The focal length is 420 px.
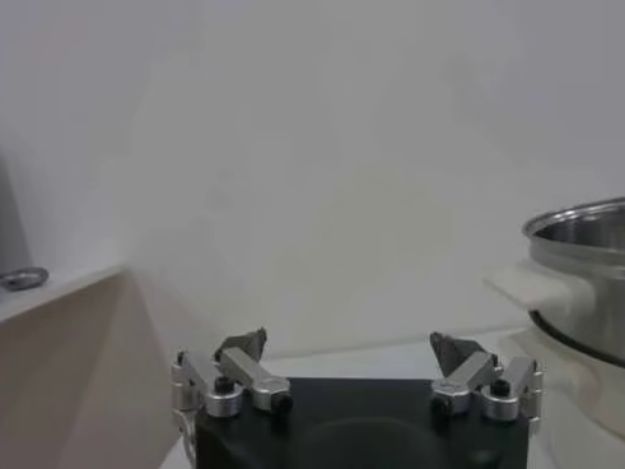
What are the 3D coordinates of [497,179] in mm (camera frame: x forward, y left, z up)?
(648, -293, 88)

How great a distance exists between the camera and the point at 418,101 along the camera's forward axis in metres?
0.647

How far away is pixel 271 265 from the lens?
2.352ft

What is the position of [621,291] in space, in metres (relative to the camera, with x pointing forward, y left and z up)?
(0.244, -0.189, -0.035)

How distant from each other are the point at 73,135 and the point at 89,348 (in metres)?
0.383

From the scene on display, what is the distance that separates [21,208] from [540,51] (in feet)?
2.972

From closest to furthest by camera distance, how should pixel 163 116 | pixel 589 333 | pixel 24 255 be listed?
pixel 589 333, pixel 163 116, pixel 24 255

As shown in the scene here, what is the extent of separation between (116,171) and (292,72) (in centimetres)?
34.4

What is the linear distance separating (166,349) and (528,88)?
0.751 m

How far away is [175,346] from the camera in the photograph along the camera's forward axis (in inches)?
30.14

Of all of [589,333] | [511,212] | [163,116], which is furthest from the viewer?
[163,116]

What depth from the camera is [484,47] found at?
623 millimetres

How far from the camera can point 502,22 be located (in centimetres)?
61.4

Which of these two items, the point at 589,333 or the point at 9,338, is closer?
the point at 589,333

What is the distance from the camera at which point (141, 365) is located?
0.781 m

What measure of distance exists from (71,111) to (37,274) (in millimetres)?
291

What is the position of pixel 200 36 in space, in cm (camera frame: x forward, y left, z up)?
(67.9, 17.9, 31.7)

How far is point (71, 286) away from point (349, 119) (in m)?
0.484

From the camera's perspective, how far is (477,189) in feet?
2.145

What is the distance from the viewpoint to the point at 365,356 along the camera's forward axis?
2.172 ft

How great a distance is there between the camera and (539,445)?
0.397 meters

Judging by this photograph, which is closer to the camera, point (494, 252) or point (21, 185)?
point (494, 252)
